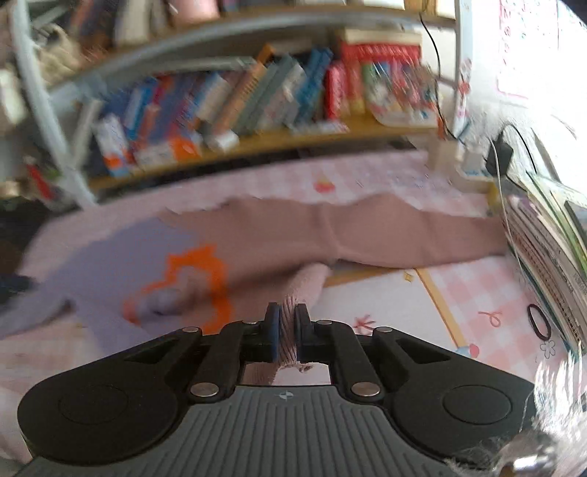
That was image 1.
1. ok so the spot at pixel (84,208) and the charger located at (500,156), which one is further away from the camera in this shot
the spot at pixel (84,208)
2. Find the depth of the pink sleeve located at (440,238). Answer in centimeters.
about 34.4 cm
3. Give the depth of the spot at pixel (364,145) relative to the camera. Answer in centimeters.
about 68.9 cm
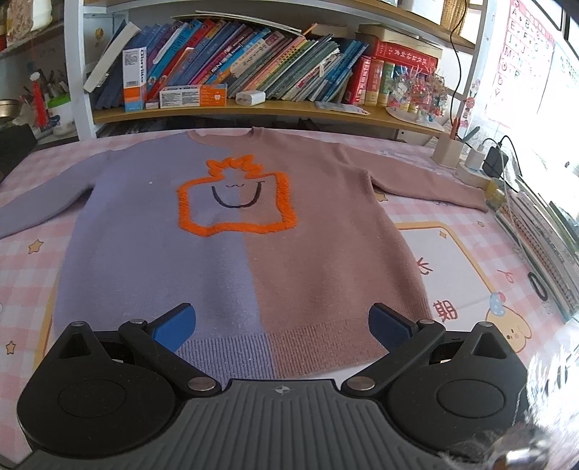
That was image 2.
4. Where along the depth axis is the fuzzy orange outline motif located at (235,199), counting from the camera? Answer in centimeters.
about 31.2 cm
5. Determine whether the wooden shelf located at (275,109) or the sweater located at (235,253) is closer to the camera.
the sweater
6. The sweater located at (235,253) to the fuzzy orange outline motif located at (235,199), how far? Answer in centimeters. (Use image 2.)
about 8.3 cm
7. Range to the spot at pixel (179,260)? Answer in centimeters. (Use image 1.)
about 36.8 cm
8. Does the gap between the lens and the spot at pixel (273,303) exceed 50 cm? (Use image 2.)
no
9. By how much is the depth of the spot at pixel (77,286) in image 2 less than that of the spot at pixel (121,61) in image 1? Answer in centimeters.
24.5 cm
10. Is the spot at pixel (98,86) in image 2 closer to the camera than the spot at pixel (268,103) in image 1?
yes
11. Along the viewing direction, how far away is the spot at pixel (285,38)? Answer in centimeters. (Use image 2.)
about 47.9 cm
